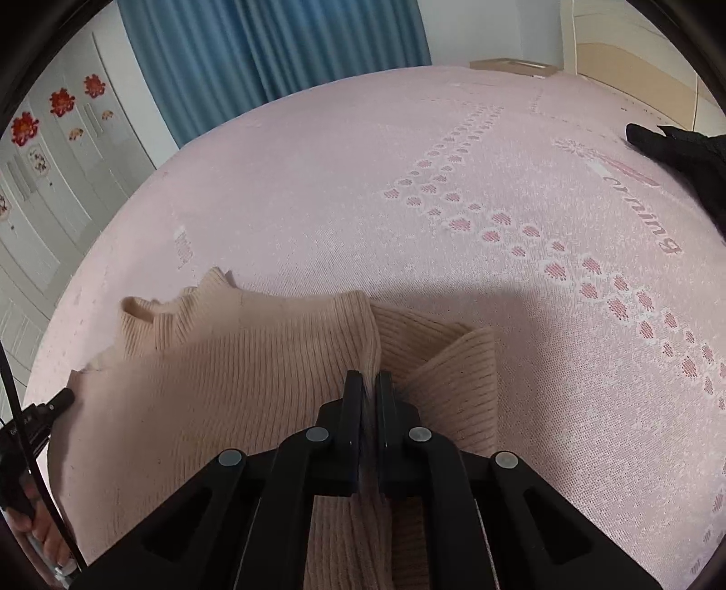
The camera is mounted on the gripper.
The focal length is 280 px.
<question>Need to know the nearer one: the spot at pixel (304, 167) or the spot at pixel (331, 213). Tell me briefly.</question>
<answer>The nearer one is the spot at pixel (331, 213).</answer>
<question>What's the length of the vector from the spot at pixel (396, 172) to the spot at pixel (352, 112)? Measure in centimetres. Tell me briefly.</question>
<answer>33.1 centimetres</answer>
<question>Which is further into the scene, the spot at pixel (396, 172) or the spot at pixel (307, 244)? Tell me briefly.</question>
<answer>I think the spot at pixel (396, 172).</answer>
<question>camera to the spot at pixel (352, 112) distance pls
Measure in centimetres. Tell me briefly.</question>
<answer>46.4 centimetres.</answer>
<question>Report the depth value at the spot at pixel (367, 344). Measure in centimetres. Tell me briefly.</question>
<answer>The depth is 13.7 centimetres.</answer>
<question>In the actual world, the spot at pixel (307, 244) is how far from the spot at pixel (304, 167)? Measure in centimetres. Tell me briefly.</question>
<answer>Best guess: 17.0 centimetres.</answer>
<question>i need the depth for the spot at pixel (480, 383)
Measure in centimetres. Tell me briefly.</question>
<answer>Close to 10.9 centimetres.</answer>
